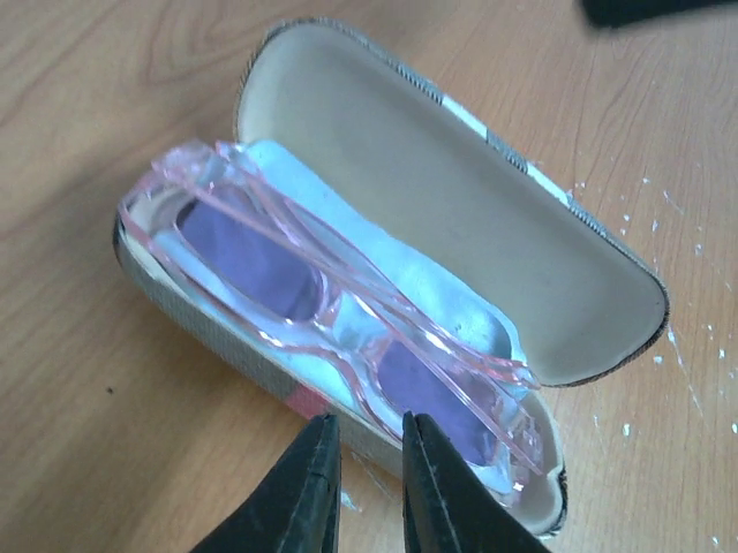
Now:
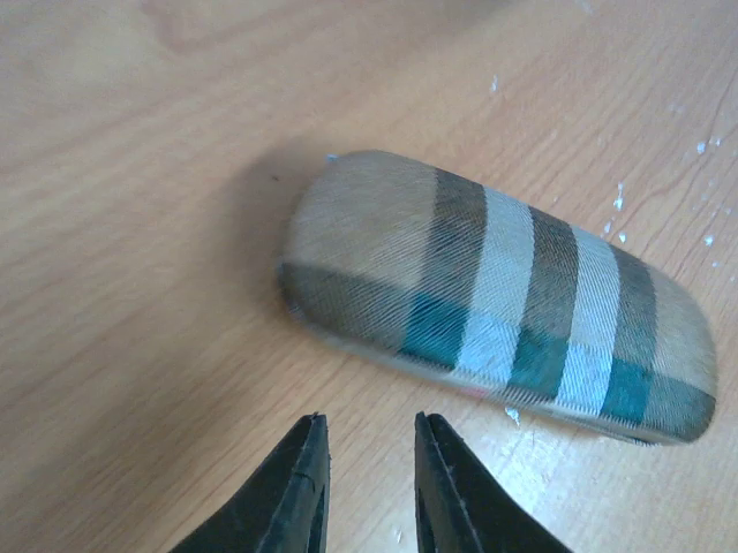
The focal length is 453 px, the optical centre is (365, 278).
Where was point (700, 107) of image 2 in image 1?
[559, 154]
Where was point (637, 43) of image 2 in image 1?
[487, 105]
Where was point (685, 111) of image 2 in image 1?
[547, 161]
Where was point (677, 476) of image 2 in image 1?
out of view
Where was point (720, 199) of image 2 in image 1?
hidden
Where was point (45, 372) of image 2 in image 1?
out of view
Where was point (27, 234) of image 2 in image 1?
out of view
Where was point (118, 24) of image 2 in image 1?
out of view
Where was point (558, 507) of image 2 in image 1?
out of view
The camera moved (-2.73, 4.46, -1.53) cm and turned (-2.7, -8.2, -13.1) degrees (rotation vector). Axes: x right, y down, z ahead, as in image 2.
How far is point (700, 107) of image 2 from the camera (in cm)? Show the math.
In image 1: (559, 154)
Lens distortion: small
Without the rotation = (559, 154) rotated by (2.7, 8.2, 13.1) degrees = (673, 180)
Parallax in y = 180 − 107 = 73 px
Pixels from centre = 180 − 278 = -98 px
Depth = (focal length × move down − pixels from centre × move ahead) ÷ parallax = (453 × 4.46 − (-98) × (-1.53)) ÷ 73 = (2020.38 − 149.94) ÷ 73 = 1870.44 ÷ 73 = 25.6 cm
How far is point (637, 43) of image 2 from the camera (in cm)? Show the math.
In image 1: (487, 105)
Lens distortion: small
Without the rotation = (487, 105) rotated by (2.7, 8.2, 13.1) degrees = (605, 112)
Parallax in y = 112 − 43 = 69 px
Pixels from centre = 112 − 278 = -166 px
Depth = (focal length × move down − pixels from centre × move ahead) ÷ parallax = (453 × 4.46 − (-166) × (-1.53)) ÷ 69 = (2020.38 − 253.98) ÷ 69 = 1766.4 ÷ 69 = 25.6 cm
